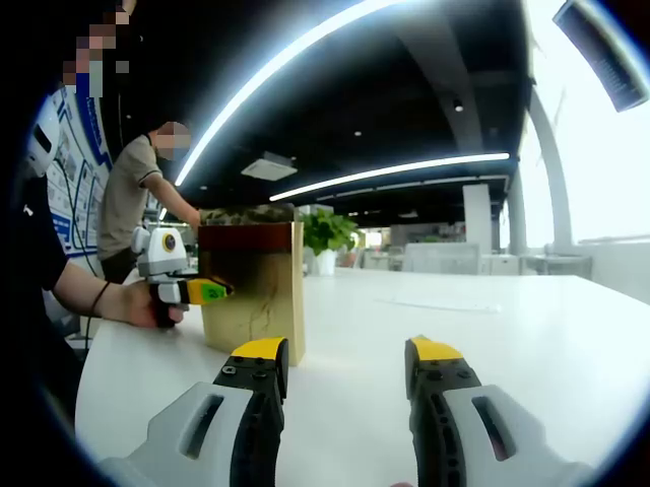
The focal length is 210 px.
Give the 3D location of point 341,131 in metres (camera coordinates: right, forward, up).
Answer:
(-0.010, 3.261, 1.856)

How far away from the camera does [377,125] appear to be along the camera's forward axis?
303.4cm

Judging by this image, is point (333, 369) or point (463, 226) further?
point (463, 226)

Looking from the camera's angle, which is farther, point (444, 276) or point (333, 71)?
point (333, 71)

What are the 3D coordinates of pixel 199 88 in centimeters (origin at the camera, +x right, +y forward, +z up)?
(-193.2, 185.8, 208.6)

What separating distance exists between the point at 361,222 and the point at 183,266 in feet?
17.882

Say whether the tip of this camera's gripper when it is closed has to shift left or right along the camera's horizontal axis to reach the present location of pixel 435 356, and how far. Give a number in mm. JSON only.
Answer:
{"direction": "right", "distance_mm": 32}

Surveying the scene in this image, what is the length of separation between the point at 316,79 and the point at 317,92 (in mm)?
250

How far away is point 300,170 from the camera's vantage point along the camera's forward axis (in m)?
4.705

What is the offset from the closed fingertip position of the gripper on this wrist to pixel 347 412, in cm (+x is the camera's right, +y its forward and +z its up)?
(-0.7, 0.3, -7.8)

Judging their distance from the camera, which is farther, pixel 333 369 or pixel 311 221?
pixel 311 221

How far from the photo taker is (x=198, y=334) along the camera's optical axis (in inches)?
9.41

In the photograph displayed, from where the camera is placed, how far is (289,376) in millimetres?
179

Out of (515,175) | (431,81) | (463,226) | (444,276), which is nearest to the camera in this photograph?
(444,276)

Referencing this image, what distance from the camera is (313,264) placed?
101.2 centimetres

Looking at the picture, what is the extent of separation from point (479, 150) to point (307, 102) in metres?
3.122

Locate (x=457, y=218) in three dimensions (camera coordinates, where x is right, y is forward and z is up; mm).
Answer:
(2965, 4991, 623)

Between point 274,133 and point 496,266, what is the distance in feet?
12.798

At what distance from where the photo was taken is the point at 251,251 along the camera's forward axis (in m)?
0.204

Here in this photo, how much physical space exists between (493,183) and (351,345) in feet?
20.189

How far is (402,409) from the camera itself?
0.129m

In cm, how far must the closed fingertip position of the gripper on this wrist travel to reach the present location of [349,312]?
29.8

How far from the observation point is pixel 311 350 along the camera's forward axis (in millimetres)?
245

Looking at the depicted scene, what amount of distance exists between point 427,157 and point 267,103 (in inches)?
122.38

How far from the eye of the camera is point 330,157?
4.158m

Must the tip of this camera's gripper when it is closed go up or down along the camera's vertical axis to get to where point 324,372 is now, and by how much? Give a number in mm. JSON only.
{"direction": "down", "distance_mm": 78}

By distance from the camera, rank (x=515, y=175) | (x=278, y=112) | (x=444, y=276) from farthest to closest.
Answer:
(x=515, y=175)
(x=278, y=112)
(x=444, y=276)
